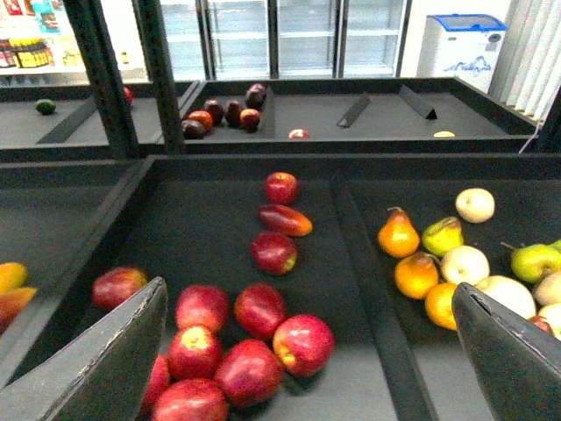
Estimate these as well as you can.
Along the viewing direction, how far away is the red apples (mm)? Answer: Depth: 483 millimeters.
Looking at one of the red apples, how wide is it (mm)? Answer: roughly 83 millimeters
